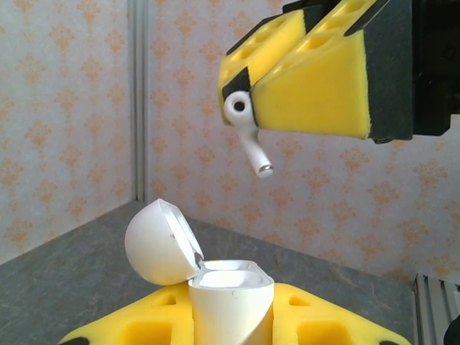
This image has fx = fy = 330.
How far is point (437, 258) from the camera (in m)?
0.670
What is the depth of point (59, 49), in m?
0.658
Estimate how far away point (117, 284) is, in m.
0.589
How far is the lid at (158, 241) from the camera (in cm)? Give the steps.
Real span ≈ 2.0 cm
Edge pixels: (142, 209), (178, 282)
Span in the image = √((178 − 142)² + (282 − 209)²) = 81 px
Distance from the camera = focal length × real span ÷ span in the image = 330 × 2.0 ÷ 81 = 8.1 cm
